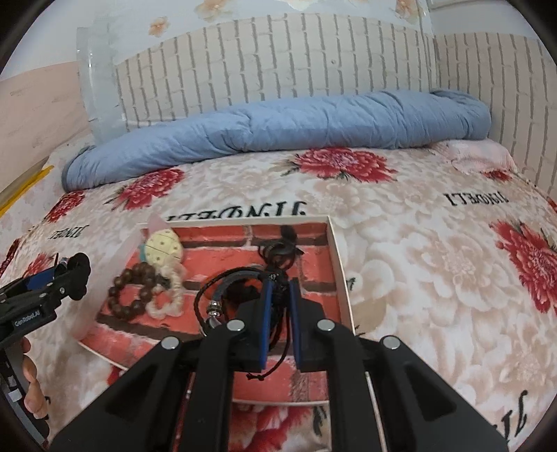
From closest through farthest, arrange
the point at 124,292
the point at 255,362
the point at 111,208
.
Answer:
1. the point at 255,362
2. the point at 124,292
3. the point at 111,208

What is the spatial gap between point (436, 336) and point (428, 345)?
16 millimetres

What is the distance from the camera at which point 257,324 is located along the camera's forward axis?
0.08m

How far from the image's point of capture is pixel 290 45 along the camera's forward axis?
755mm

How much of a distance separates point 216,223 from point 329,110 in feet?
1.84

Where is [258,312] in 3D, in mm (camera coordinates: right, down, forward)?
(-9, 36, 87)

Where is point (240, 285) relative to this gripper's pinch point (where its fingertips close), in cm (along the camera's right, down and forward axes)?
(-3.8, 1.8, 6.7)

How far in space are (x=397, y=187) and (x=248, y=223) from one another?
0.32 meters

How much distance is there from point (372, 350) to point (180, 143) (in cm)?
75.8

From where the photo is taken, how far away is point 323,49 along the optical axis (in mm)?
761

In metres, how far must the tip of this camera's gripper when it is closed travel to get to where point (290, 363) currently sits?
0.10

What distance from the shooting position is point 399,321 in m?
0.19

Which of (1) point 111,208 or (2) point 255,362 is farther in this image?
(1) point 111,208

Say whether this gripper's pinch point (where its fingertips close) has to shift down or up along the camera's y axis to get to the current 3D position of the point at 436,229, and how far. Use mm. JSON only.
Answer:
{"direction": "up", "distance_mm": 34}

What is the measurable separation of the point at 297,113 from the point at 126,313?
0.70 metres

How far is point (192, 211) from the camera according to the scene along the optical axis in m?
0.41

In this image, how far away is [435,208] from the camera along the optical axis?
33.5cm

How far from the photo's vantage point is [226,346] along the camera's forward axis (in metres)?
0.06

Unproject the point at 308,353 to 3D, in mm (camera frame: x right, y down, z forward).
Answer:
(10, 44, 66)

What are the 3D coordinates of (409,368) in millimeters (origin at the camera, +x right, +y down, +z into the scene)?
(42, 45, 48)

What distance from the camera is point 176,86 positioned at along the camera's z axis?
33.35 inches

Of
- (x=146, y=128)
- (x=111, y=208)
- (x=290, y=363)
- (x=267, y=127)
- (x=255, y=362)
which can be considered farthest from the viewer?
(x=146, y=128)

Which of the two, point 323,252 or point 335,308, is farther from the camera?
point 323,252

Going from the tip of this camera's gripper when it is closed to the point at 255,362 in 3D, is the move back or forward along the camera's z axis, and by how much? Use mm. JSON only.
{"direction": "back", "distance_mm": 67}

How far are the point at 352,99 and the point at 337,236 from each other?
0.63 metres

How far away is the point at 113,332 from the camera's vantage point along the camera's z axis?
0.19 metres
